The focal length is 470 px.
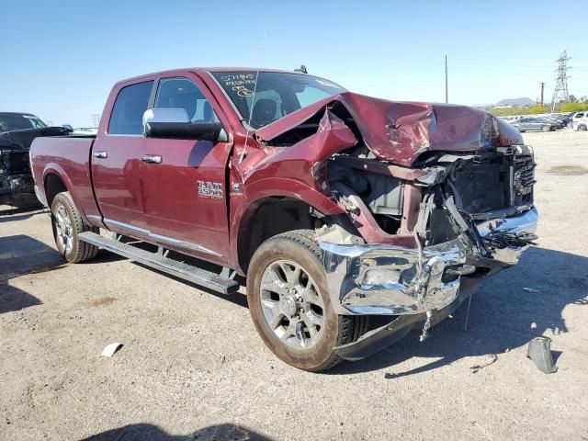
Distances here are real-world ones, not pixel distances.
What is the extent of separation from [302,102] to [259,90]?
401mm

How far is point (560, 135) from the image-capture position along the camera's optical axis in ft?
99.3

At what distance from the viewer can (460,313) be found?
406 cm

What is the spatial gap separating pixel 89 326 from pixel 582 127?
41.2m

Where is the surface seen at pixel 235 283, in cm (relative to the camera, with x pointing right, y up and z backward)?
(-45, -48, -363)

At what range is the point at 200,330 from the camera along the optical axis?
3.87m

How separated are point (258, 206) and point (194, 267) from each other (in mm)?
1132

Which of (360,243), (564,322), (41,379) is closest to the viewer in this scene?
(360,243)

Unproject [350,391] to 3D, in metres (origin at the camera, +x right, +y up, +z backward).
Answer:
(0.35, -1.06, -2.93)

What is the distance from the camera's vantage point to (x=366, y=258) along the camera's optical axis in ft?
8.50

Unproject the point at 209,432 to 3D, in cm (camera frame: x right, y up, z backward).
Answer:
(-46, -115, -258)

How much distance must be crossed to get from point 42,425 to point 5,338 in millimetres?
1500

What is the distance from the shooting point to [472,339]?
11.7ft

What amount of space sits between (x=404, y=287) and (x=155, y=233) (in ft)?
8.78

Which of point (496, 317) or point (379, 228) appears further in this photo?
point (496, 317)

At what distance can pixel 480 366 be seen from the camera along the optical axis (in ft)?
10.5

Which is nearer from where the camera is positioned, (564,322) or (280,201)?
(280,201)

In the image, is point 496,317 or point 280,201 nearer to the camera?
point 280,201

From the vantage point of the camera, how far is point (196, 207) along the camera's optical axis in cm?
383

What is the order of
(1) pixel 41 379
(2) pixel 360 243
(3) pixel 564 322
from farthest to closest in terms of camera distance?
(3) pixel 564 322, (1) pixel 41 379, (2) pixel 360 243

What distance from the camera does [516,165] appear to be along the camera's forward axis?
377 centimetres

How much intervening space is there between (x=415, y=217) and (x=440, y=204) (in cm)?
20

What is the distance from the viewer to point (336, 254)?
2.65 metres
